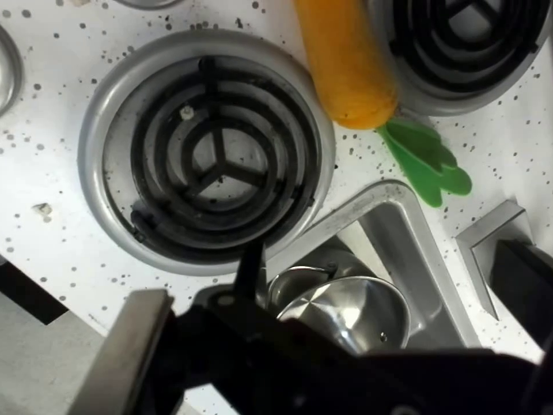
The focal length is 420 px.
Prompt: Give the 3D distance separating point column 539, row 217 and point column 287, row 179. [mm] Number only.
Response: 227

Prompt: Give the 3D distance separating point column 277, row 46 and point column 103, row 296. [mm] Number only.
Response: 172

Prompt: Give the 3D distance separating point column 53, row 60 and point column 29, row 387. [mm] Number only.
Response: 930

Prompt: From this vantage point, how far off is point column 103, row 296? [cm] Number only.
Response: 25.4

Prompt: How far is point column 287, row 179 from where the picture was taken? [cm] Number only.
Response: 23.9

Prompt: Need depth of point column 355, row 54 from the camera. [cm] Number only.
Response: 19.8

